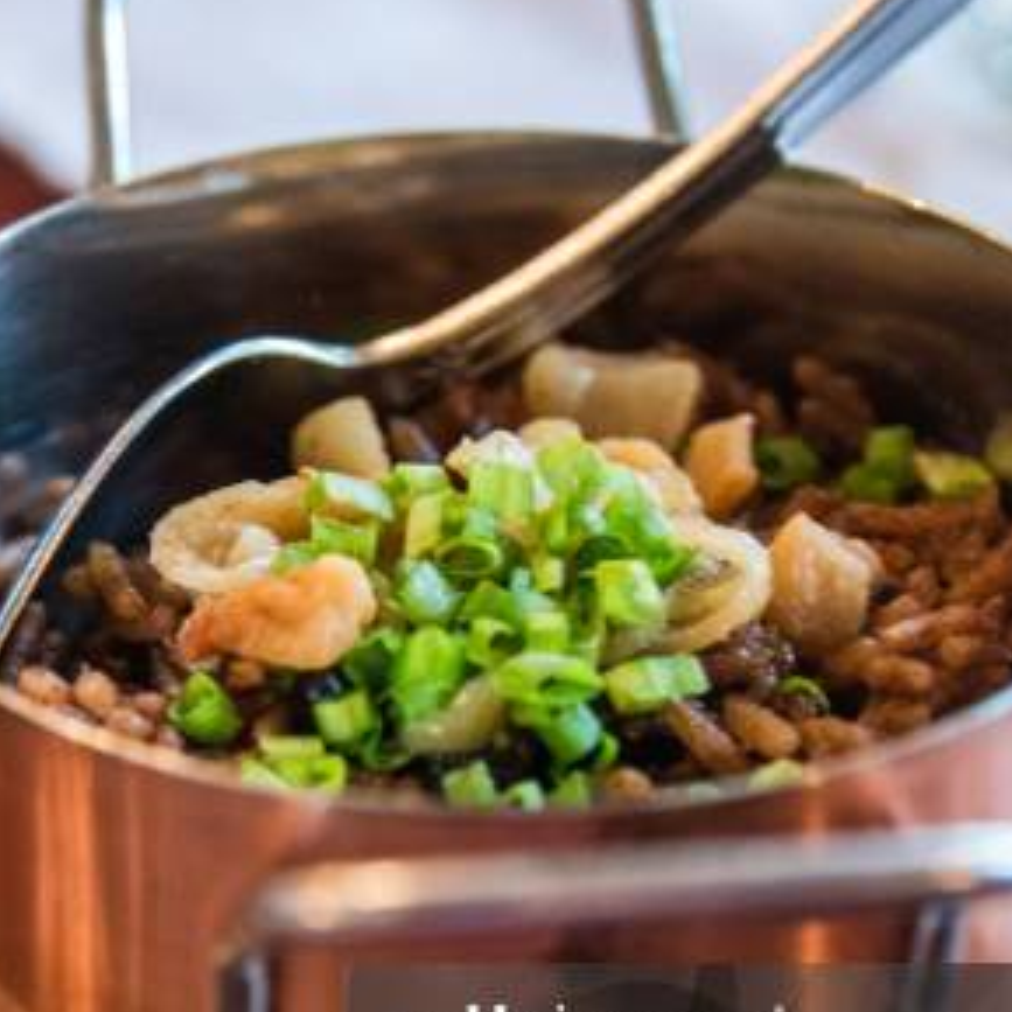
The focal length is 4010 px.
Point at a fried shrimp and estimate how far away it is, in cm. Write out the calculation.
Pixel: (285, 618)
Endpoints: (180, 639), (372, 597)
Apparent size = sqrt((372 - 180)^2 + (639 - 597)^2) = 197 px
Physical size ≈ 2.2 cm
Depth = focal length * physical size / apparent size = 4010 * 2.2 / 197 = 44.8 cm
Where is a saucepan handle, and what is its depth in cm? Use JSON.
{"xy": [611, 901], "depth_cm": 36.8}
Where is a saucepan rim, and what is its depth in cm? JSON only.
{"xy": [414, 803], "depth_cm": 37.7}
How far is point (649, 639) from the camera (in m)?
0.463
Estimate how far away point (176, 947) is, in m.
0.395
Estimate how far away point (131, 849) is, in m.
0.392
